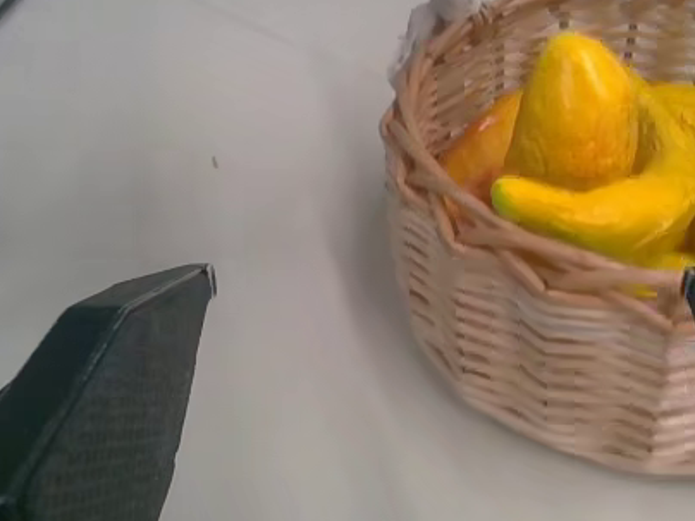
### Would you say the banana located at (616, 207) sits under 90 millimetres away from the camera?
No.

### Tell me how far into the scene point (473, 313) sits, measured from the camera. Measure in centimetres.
Around 21.2 centimetres.

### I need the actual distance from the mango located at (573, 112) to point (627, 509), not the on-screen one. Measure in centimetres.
Around 13.5 centimetres.

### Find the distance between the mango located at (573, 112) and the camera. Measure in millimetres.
Around 230 millimetres.

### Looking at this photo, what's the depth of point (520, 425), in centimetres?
Around 23.8 centimetres.

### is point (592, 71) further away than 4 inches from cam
Yes.

